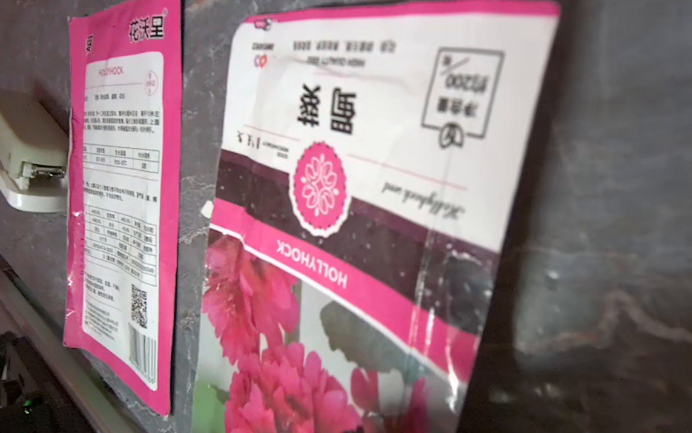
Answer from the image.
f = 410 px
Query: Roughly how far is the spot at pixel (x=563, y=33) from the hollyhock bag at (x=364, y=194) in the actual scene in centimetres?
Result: The vector from the spot at pixel (x=563, y=33) to the hollyhock bag at (x=364, y=194) has a length of 5.4 cm.
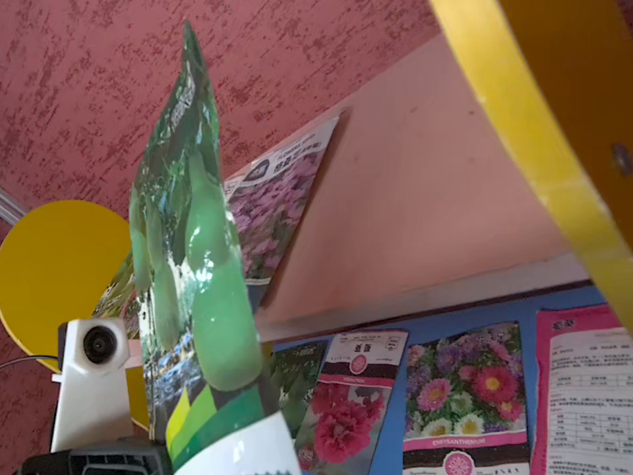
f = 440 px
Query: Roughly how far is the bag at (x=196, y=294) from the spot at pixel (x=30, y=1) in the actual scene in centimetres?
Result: The vector from the bag at (x=196, y=294) to the spot at pixel (x=30, y=1) has a length of 55.5 cm.
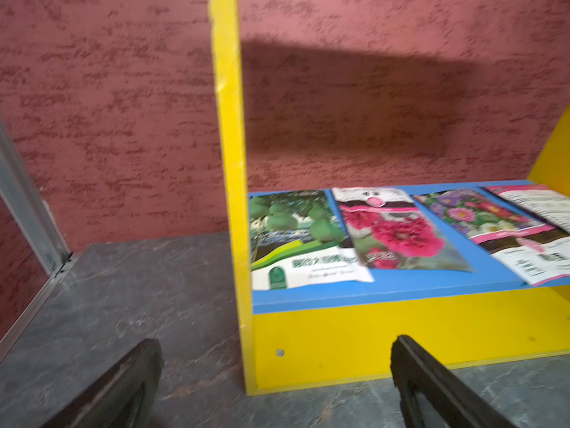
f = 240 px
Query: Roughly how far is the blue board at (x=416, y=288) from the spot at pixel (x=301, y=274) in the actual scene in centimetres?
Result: The vector from the blue board at (x=416, y=288) to the spot at pixel (x=301, y=274) has a length of 10.5 cm.
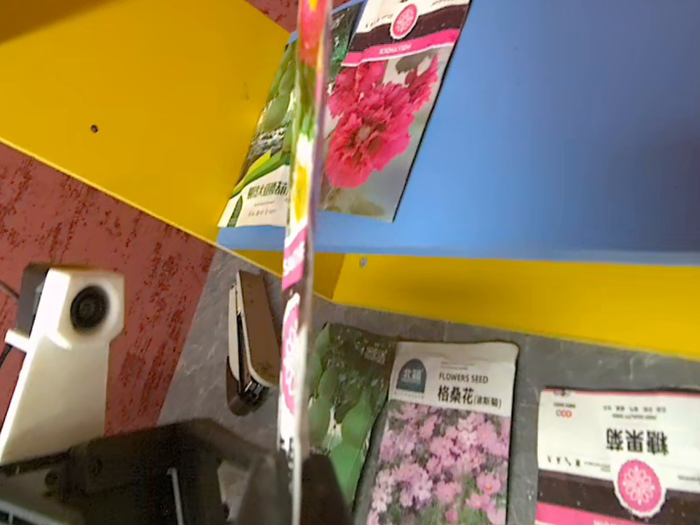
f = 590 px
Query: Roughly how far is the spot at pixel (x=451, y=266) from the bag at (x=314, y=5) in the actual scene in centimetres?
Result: The vector from the spot at pixel (x=451, y=266) to the bag at (x=314, y=5) has a length of 38.2 cm.
